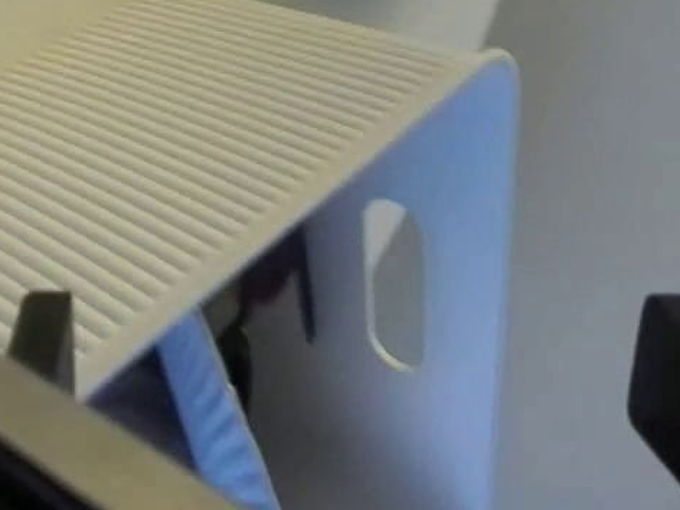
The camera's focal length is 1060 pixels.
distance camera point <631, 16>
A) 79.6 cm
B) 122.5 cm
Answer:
B) 122.5 cm
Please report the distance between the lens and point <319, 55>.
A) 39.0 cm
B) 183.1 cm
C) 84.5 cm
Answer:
A) 39.0 cm
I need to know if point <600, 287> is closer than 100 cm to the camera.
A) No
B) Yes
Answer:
A) No
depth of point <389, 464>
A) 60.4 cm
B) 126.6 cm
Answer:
A) 60.4 cm
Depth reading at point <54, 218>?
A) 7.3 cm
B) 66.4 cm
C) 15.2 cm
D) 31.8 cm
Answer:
D) 31.8 cm
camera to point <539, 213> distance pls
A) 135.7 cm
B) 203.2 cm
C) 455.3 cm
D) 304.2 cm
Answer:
A) 135.7 cm
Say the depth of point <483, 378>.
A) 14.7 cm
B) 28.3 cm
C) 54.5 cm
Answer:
C) 54.5 cm
